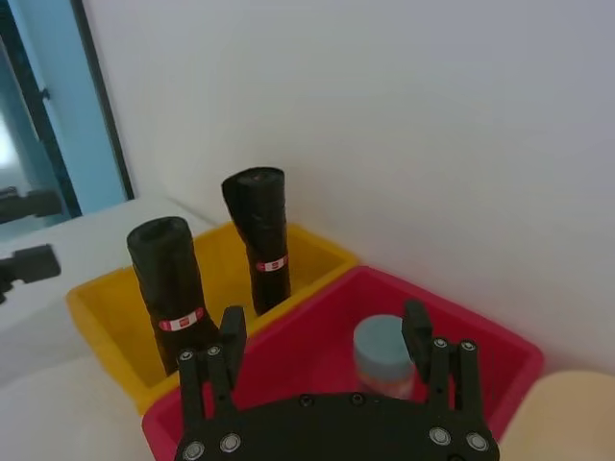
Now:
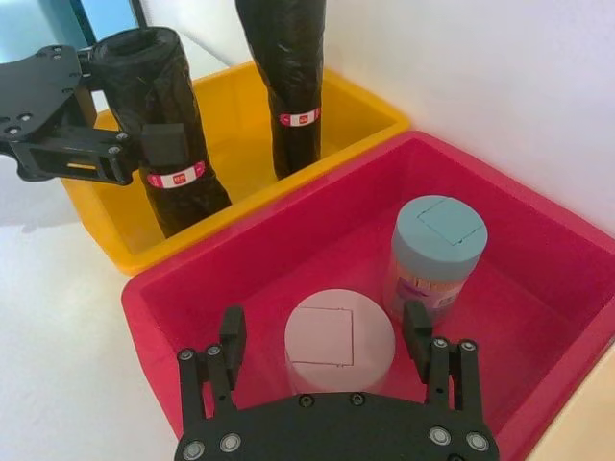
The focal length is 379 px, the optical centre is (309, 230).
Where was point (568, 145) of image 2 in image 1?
[467, 268]
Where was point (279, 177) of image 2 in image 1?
[258, 312]
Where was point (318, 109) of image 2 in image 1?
[286, 256]
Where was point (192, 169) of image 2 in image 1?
[194, 313]
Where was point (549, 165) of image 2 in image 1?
[459, 283]
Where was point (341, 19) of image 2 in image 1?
[297, 189]
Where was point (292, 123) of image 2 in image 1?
[267, 269]
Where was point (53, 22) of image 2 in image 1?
[37, 189]
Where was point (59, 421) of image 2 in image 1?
out of view
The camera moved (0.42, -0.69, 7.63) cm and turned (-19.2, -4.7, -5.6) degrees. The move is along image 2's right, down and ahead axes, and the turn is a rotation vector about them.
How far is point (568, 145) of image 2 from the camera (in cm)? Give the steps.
In image 1: (467, 268)
Lens distortion: small
Without the rotation = (467, 268) rotated by (19.2, 4.7, 5.6) degrees = (510, 156)
Parallax in x = 510 − 568 = -58 px
Pixels from centre = 510 − 309 = 201 px
Depth = (focal length × move right − pixels from centre × move ahead) / parallax = (379 × 0.42 − 201 × 7.63) / (-58) = (159.18 − 1533.63) / (-58) = -1374.45 / (-58) = 23.7 cm
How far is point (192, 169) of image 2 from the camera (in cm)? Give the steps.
In image 1: (194, 313)
Lens distortion: small
Without the rotation = (194, 313) rotated by (19.2, 4.7, 5.6) degrees = (227, 174)
Parallax in x = 227 − 192 = 35 px
Pixels from centre = 227 − 309 = -82 px
Depth = (focal length × move right − pixels from centre × move ahead) / parallax = (379 × 0.42 − (-82) × 7.63) / 35 = (159.18 − (-625.66)) / 35 = 784.84 / 35 = 22.4 cm
